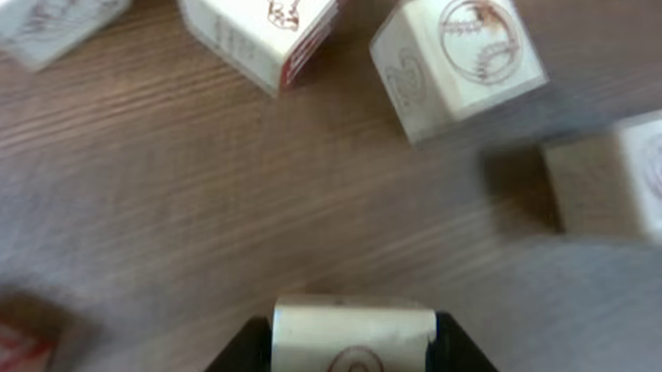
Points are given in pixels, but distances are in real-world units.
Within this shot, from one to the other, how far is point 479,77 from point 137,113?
0.088 metres

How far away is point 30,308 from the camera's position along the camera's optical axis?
0.114 meters

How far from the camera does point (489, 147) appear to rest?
13.7 centimetres

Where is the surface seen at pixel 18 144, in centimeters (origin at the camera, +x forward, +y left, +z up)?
(11.7, 7.9, 1.0)

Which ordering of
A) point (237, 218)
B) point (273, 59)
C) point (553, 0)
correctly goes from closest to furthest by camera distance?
point (273, 59) → point (237, 218) → point (553, 0)

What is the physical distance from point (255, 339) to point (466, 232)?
2.96 inches

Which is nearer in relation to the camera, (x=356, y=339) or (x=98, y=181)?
(x=356, y=339)

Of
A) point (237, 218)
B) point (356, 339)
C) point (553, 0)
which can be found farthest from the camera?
point (553, 0)

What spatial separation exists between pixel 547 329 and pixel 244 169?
101mm

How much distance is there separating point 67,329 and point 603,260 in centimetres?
15.4

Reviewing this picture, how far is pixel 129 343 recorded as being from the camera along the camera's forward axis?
0.116 meters

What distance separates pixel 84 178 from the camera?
11.9cm

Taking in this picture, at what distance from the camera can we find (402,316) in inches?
3.27

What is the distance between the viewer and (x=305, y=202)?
5.01 inches

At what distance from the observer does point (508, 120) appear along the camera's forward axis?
5.49 inches

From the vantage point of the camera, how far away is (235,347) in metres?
0.078

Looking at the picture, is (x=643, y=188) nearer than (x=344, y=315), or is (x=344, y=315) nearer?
(x=344, y=315)

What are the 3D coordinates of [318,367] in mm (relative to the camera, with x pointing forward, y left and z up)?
(81, 2, -32)

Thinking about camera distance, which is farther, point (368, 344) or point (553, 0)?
point (553, 0)

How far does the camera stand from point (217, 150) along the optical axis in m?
0.125

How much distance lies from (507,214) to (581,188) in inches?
0.87

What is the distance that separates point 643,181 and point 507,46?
0.049m

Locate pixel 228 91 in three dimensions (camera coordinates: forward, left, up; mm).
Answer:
(127, 28, 26)
